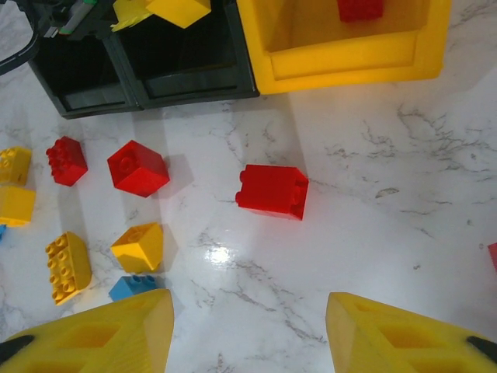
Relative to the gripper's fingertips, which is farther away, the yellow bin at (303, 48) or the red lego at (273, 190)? the yellow bin
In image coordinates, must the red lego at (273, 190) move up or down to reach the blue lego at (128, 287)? down
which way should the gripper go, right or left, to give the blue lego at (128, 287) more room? right
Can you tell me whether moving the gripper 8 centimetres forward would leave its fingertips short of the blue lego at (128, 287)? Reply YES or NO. YES
